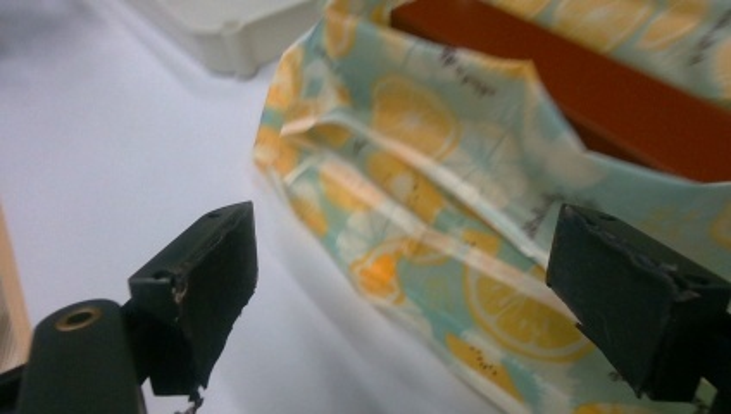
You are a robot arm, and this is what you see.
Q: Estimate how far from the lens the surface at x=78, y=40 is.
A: 0.332 meters.
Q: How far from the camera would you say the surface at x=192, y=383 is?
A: 0.069 meters.
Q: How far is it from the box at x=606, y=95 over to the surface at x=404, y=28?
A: 0.112 meters.
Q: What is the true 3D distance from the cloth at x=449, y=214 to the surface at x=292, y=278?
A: 0.075 meters.
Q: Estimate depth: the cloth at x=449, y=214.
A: 0.164 meters.
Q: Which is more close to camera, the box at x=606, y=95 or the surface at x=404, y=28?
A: The box at x=606, y=95.
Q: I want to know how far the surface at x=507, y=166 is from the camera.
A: 0.156 meters.
